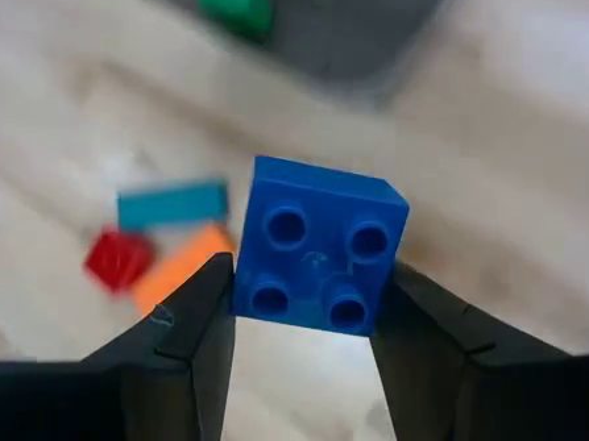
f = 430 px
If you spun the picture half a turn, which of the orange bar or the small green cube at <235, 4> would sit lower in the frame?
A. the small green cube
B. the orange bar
A.
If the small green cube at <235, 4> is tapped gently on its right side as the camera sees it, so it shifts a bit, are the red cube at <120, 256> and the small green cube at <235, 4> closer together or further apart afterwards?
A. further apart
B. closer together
B.
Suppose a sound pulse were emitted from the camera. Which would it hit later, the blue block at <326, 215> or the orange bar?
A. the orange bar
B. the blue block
A.
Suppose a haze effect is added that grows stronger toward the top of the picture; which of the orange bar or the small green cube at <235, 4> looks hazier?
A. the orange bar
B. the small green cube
B.
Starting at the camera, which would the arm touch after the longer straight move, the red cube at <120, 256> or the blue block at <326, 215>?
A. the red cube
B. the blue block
A.
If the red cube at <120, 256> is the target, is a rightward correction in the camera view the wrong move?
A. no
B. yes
B.
